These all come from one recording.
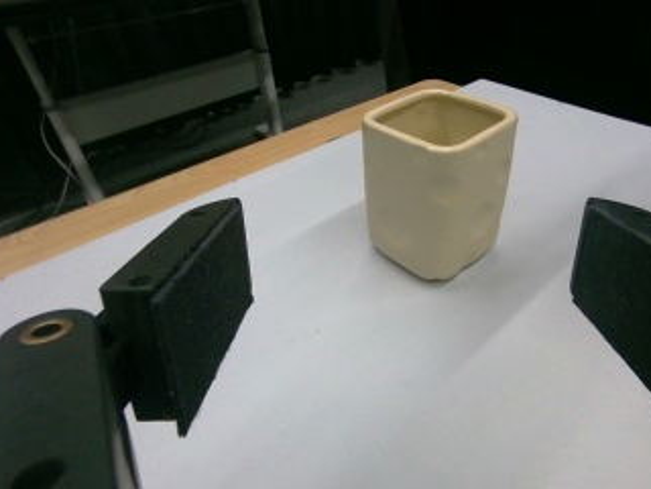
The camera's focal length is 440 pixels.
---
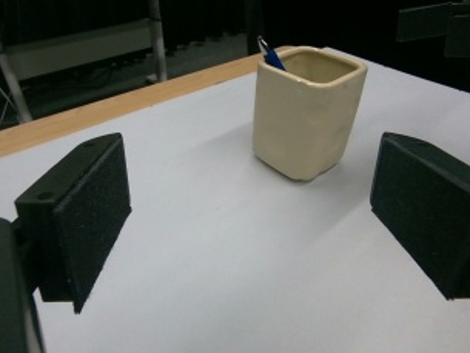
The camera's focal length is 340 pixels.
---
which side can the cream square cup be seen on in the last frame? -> Right.
